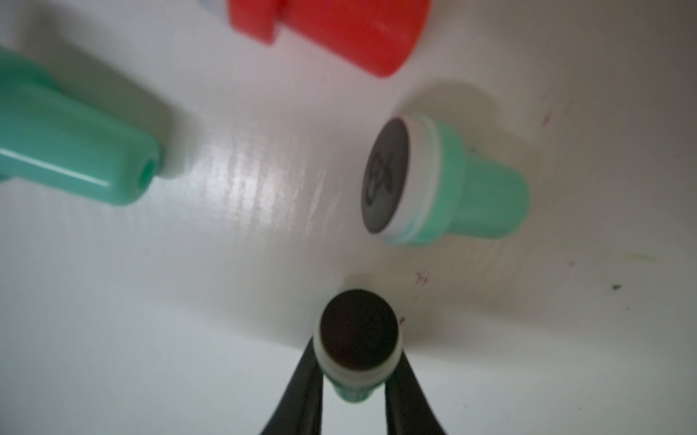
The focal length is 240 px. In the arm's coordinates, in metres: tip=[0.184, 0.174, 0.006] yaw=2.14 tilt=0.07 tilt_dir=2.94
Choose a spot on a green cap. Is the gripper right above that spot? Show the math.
Green cap: pixel (66, 147)
Going straight down, the gripper lands at: (354, 337)
Gap right in the image ~ -0.059 m
Gap up in the image ~ 0.076 m
Image right, in the arm's axes = (cos(yaw), sin(yaw)) = (cos(2.14), sin(2.14)) = (-0.539, 0.842)
Image up, in the arm's axes = (-sin(yaw), cos(yaw)) = (-0.842, -0.539)
Move = gap right * image right + gap up * image up = -0.059 * (-0.539, 0.842) + 0.076 * (-0.842, -0.539) = (-0.032, -0.091) m
Target = tip + move = (0.184, 0.174) + (-0.032, -0.091) = (0.152, 0.083) m
Length of the move = sqrt((-0.032)**2 + (-0.091)**2) = 0.096 m
Lined up (within 0.02 m)? 0.096 >= 0.02, so no
